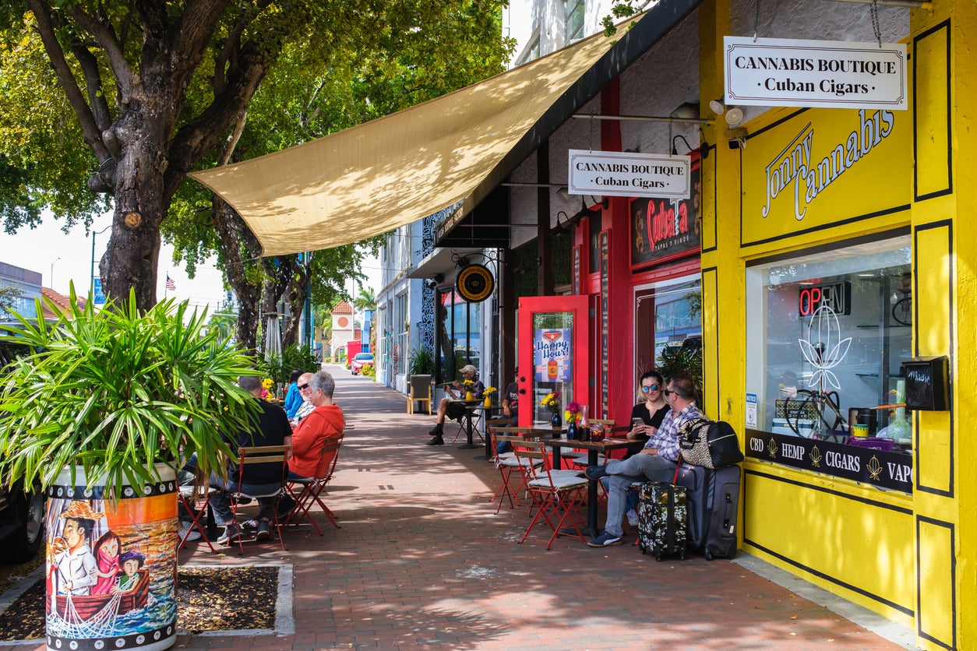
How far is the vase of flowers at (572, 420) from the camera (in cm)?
823.4
